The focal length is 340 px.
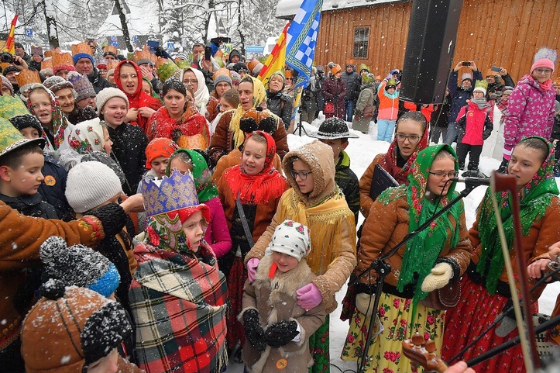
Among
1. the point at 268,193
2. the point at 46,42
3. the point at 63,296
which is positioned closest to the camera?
the point at 63,296

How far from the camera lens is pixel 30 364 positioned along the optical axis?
3.90 ft

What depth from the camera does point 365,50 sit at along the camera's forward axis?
1772 cm

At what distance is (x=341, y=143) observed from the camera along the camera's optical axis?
358 cm

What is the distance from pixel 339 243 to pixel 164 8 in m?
30.8

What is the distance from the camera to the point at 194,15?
24343 millimetres

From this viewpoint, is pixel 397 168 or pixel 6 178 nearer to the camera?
pixel 6 178

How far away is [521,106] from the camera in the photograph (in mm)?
5785

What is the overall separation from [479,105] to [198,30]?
26.0 metres

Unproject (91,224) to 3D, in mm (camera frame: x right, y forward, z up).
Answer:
(-1001, 1819, -201)

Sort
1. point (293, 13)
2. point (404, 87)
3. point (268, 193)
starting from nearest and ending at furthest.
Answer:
point (268, 193) → point (404, 87) → point (293, 13)

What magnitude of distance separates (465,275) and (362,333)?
3.26ft

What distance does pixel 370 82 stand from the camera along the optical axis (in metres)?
12.7

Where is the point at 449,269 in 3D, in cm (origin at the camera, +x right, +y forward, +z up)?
(120, 241, -58)

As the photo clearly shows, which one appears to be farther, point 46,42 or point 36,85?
point 46,42

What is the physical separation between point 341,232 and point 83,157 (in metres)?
2.16

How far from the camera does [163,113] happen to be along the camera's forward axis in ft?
13.6

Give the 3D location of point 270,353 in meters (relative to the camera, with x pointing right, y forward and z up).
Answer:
(-0.06, 2.29, -1.12)

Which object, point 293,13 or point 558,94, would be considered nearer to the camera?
point 558,94

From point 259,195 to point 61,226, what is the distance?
4.86ft

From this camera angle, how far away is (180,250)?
1.97 meters

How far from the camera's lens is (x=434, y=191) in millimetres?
2482

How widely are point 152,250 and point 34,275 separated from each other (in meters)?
0.63
